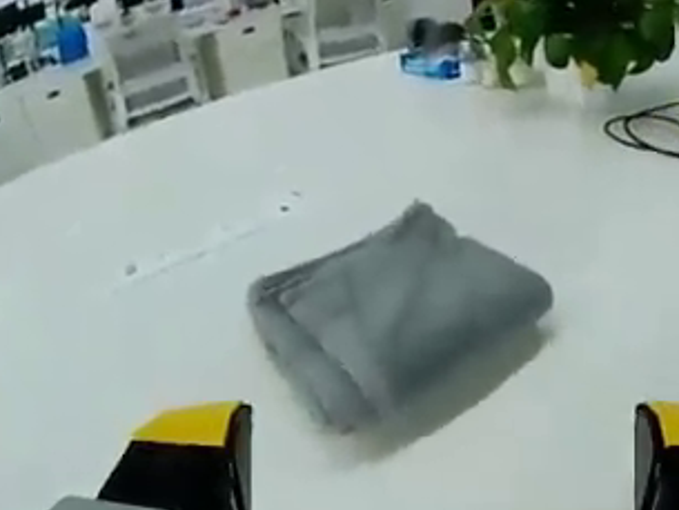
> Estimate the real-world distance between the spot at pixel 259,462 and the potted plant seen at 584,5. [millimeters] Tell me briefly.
roughly 708 millimeters
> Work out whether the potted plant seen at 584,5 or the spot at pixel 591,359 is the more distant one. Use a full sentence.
The potted plant seen at 584,5 is the more distant one.
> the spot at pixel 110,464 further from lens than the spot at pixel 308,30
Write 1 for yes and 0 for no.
0
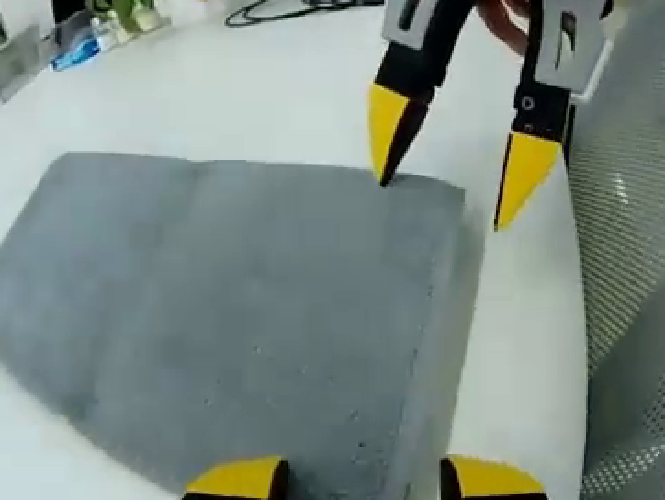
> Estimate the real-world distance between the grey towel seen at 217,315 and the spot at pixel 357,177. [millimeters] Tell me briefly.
roughly 106 millimeters
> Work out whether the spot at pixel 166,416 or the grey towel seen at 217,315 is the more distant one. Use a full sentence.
The grey towel seen at 217,315 is the more distant one.
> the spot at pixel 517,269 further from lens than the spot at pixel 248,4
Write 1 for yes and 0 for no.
0
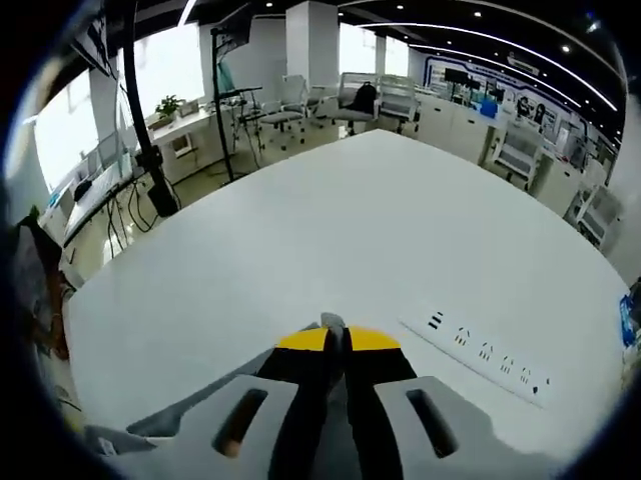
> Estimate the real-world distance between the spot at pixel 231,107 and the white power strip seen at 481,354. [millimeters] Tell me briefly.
roughly 2131 millimeters
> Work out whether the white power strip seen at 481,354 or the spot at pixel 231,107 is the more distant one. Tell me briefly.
The spot at pixel 231,107 is the more distant one.
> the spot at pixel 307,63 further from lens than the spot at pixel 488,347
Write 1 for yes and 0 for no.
1
